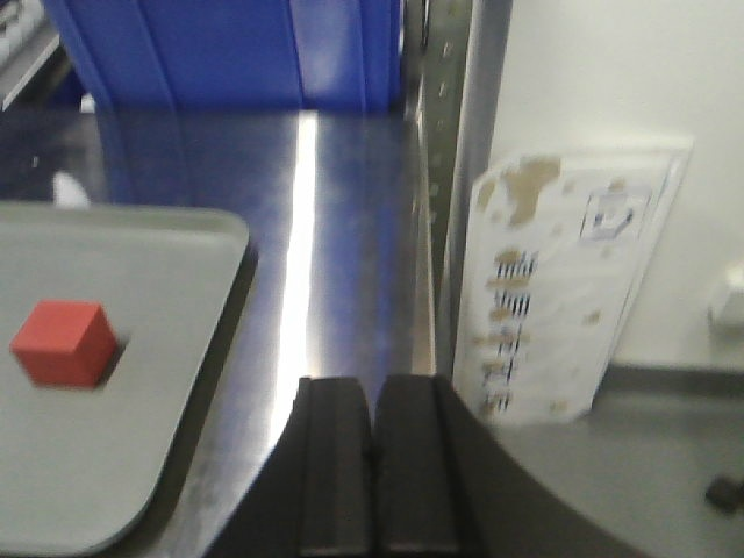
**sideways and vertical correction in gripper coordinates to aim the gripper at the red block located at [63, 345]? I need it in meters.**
Left 0.154 m, down 0.074 m.

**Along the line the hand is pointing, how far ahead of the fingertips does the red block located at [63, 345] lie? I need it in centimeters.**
15.5 cm.

